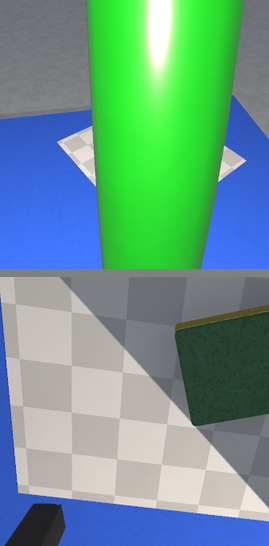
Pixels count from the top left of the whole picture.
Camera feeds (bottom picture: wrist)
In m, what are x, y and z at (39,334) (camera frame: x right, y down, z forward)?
(-0.064, -0.053, 0.234)

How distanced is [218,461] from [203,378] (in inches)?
3.48

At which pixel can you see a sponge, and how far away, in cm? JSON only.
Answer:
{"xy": [262, 359], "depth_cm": 18.7}

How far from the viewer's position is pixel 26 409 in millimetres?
258

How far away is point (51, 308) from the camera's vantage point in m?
0.226

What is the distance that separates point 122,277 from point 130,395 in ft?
0.262

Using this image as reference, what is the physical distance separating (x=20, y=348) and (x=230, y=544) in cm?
24.2

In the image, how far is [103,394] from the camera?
24.6 cm

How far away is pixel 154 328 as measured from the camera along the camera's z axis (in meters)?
0.222

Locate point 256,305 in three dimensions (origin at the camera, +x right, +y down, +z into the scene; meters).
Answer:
(0.080, -0.070, 0.208)

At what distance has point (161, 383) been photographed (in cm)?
23.7

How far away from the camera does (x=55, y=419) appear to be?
0.849ft

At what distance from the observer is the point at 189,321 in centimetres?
21.2

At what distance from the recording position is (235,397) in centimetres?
19.9
